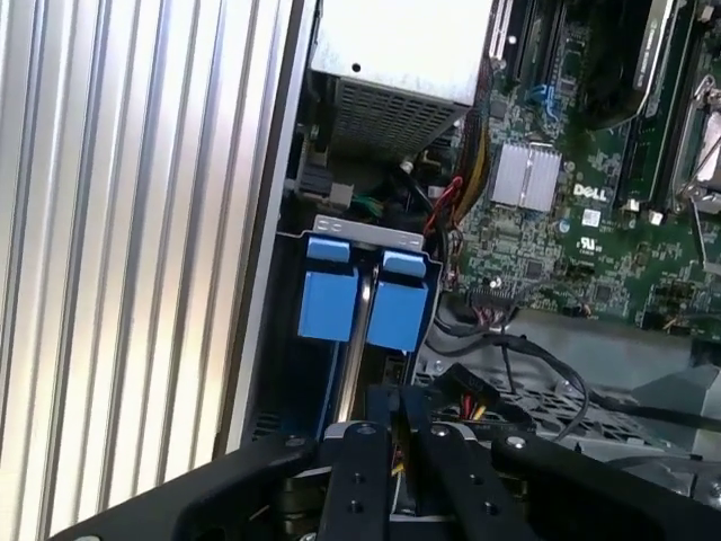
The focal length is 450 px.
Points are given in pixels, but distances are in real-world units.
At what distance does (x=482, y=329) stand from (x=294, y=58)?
23.2 cm

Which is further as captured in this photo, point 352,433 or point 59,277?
point 59,277

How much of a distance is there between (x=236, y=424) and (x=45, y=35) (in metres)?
0.313

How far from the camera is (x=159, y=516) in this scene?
8.0 cm

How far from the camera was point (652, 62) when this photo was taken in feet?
0.824

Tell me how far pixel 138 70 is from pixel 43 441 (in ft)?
0.936

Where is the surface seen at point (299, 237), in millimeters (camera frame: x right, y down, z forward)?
(-25, -15, 176)

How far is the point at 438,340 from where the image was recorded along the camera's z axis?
338 mm

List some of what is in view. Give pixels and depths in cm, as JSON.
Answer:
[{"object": "disk", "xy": [335, 302], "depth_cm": 17.9}]

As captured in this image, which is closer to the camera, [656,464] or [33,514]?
[656,464]

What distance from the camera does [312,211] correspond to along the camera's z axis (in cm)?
20.1

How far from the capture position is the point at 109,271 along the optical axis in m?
0.327

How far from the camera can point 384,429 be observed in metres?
0.116

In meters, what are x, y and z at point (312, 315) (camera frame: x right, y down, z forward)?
(-0.019, 0.016, 0.178)

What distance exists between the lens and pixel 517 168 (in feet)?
1.028

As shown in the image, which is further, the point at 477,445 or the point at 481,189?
the point at 481,189

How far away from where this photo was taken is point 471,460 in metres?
0.098

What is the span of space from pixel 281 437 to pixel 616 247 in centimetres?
31.5
